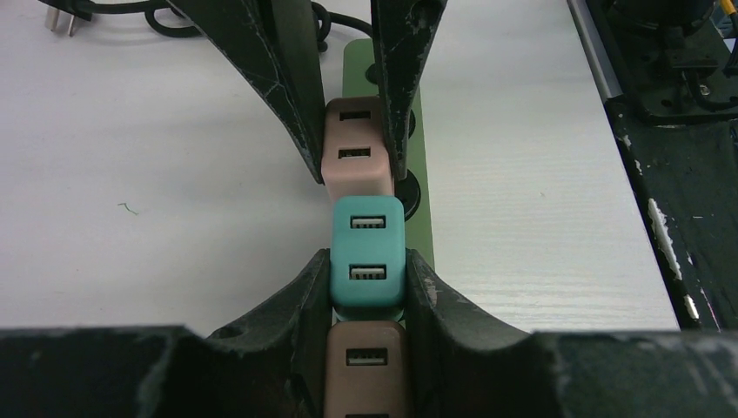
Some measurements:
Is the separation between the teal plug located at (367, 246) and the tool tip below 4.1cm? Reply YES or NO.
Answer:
YES
